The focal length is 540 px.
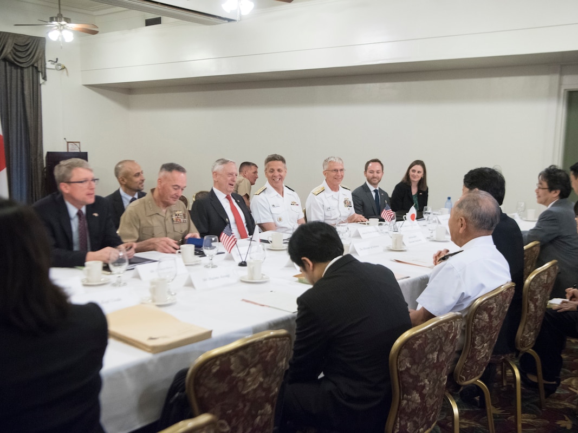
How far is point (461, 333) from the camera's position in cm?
274

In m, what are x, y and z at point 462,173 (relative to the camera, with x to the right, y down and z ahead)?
(2.37, -0.59, 7.30)

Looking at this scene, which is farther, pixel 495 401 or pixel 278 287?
pixel 495 401

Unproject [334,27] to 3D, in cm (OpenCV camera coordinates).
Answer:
(61, -252, 712)

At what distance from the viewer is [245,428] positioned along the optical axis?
1.78m

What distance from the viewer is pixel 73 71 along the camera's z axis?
9.98 m

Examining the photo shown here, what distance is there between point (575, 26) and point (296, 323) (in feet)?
16.9

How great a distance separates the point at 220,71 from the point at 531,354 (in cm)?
649

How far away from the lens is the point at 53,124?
9730 mm

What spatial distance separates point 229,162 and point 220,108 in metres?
5.27

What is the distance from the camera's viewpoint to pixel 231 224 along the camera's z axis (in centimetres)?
461

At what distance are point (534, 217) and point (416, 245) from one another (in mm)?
2395

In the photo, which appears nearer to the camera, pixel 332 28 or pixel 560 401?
pixel 560 401

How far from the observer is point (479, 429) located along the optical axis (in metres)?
3.04

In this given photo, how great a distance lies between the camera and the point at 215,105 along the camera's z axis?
970 cm

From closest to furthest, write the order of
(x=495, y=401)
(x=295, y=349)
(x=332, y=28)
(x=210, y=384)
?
(x=210, y=384) < (x=295, y=349) < (x=495, y=401) < (x=332, y=28)

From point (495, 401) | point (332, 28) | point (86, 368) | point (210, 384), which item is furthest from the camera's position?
point (332, 28)

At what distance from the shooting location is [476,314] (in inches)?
92.6

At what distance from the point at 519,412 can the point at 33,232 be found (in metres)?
2.64

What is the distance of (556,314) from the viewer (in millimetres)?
3435

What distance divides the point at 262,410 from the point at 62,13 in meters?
9.70

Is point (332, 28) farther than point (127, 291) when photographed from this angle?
Yes

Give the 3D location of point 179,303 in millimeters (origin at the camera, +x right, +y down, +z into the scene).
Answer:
(-500, 396, 2439)
